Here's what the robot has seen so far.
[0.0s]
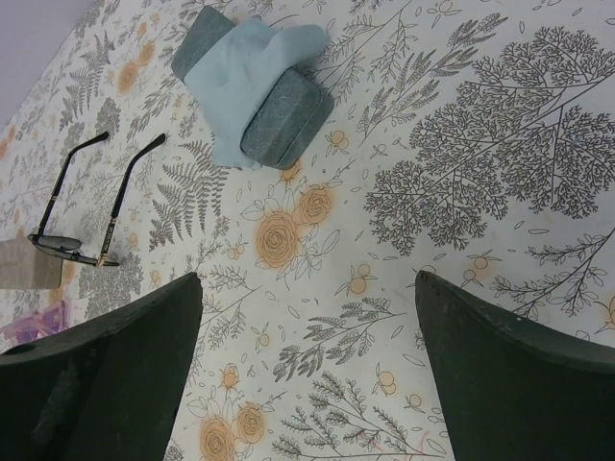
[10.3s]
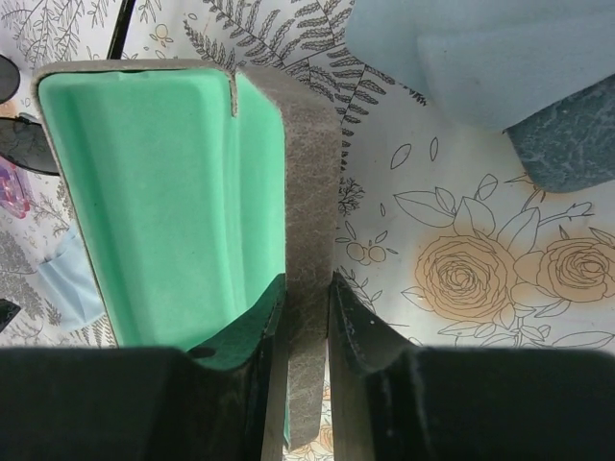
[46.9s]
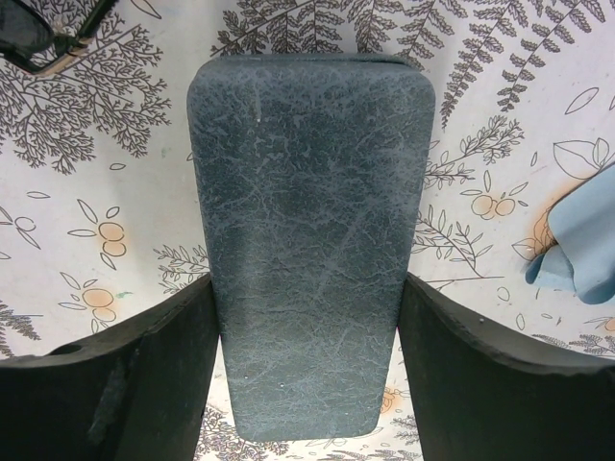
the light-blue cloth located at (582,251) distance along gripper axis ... 1.5 cm
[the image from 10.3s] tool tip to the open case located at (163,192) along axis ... 3.1 cm
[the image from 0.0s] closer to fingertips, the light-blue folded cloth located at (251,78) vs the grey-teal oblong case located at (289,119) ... the grey-teal oblong case
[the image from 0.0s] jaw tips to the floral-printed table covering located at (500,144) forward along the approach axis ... 9.3 cm
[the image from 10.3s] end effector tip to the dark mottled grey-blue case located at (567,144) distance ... 9.6 cm
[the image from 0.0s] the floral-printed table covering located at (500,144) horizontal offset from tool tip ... 10.9 cm right
